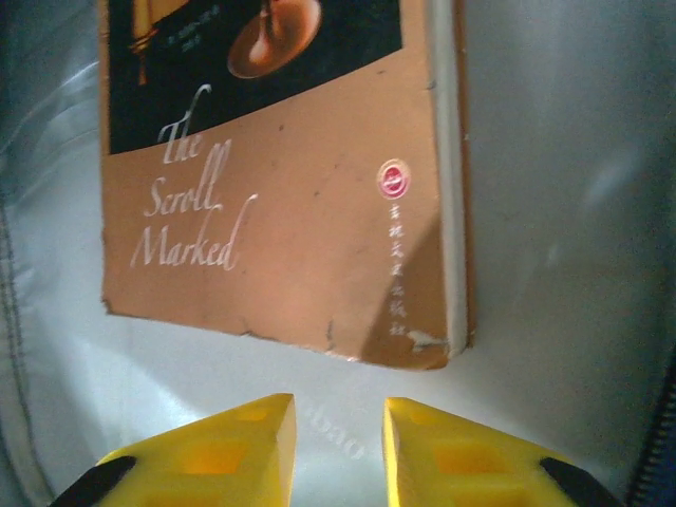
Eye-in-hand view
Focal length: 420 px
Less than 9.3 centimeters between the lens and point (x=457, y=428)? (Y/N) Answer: Y
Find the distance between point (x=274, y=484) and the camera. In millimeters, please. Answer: 70 millimeters
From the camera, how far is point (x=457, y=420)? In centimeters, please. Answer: 7.7 centimeters
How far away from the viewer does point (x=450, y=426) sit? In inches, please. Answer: 2.9 inches
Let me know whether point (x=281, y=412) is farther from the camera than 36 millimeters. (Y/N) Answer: Y
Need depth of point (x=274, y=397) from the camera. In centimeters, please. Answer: 8.8 centimeters
